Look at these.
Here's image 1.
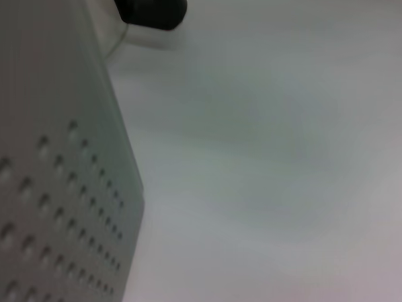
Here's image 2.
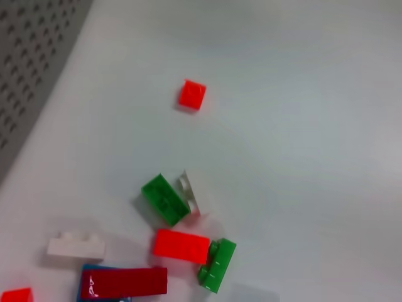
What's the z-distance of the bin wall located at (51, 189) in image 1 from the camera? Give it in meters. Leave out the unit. 0.100
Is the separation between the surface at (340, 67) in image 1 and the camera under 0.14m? No
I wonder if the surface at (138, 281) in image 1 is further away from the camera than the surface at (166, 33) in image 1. No
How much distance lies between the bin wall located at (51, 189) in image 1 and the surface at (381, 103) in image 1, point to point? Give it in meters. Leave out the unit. 0.205
